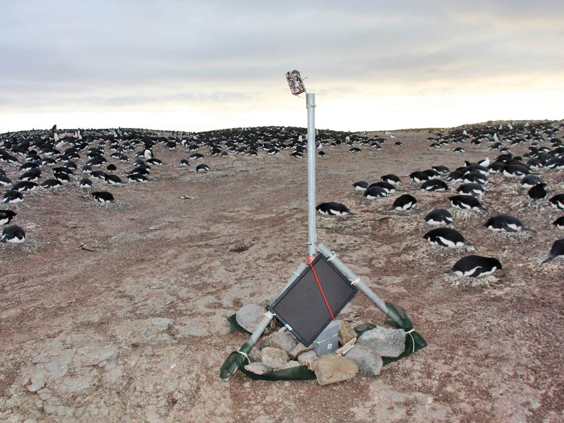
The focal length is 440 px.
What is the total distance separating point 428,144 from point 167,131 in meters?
34.0

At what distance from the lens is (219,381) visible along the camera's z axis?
5543 millimetres

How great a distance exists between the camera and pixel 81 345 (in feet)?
20.9

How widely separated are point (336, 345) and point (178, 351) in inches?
85.2

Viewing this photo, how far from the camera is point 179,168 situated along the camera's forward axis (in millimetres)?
26117

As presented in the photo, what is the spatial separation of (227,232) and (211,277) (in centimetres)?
384

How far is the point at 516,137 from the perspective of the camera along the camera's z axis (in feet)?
122

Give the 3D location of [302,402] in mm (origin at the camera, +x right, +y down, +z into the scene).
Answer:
(244, 2226, 5183)

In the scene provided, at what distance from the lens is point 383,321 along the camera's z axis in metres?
6.99

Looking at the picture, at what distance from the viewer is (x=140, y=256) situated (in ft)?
37.8

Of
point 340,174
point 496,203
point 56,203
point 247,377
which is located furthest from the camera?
point 340,174

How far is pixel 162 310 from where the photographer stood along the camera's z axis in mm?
7938

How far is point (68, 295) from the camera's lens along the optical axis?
8.95 metres

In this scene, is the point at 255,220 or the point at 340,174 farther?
the point at 340,174

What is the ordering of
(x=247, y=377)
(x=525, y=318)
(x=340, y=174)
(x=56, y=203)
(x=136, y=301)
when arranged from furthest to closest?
1. (x=340, y=174)
2. (x=56, y=203)
3. (x=136, y=301)
4. (x=525, y=318)
5. (x=247, y=377)

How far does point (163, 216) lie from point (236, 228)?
361 centimetres

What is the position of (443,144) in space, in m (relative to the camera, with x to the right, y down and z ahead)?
(13.43, -5.54, 36.35)

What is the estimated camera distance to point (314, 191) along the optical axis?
19.0ft

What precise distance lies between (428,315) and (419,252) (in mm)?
3145

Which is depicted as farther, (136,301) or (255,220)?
(255,220)

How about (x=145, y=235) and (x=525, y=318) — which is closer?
(x=525, y=318)

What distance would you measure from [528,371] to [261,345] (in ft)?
11.2

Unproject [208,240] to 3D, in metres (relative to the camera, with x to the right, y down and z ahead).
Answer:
(-2.10, 0.82, 12.68)
